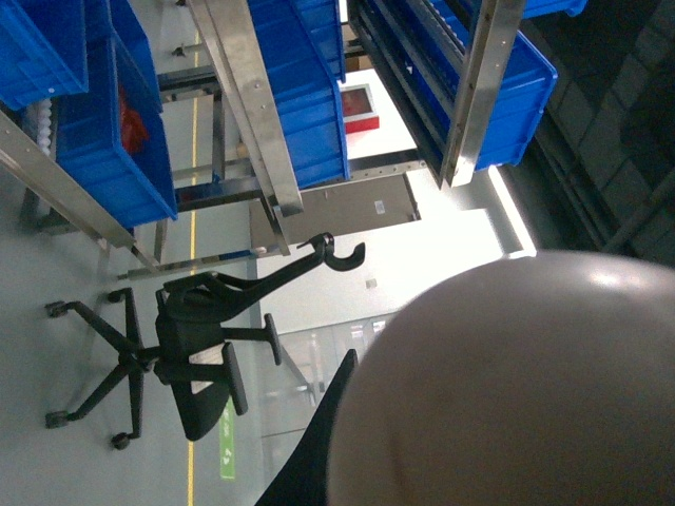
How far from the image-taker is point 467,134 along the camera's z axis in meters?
1.089

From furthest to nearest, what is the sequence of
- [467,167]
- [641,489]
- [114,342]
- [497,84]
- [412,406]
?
[114,342]
[467,167]
[497,84]
[412,406]
[641,489]

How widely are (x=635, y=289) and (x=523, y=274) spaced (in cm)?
2.5

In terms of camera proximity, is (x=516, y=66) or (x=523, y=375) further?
(x=516, y=66)

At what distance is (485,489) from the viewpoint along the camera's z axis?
8.6 centimetres

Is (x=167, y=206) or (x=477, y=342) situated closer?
(x=477, y=342)

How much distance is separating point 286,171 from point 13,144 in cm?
59.7

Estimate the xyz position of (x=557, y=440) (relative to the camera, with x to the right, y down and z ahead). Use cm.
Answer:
(4.2, 3.6, 8.4)

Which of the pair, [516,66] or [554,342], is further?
[516,66]

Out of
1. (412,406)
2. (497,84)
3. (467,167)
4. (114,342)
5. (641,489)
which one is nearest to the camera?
(641,489)

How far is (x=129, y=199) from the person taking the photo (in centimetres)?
118.9

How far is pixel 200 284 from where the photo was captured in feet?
5.088

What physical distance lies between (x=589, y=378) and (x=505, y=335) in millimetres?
20

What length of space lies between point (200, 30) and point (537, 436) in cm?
86.5

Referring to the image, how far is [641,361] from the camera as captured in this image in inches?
3.47

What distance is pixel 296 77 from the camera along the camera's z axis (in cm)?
98.2

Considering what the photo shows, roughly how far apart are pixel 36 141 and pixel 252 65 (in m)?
0.583

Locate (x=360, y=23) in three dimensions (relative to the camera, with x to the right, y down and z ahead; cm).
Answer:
(5.1, -96.6, 170.3)

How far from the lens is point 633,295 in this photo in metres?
0.099

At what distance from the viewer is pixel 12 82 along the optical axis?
33.79 inches

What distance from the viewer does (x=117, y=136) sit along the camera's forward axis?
103.8 centimetres

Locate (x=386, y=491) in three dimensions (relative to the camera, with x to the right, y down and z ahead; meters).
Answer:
(0.009, 0.053, 0.097)

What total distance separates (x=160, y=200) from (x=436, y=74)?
2.839ft
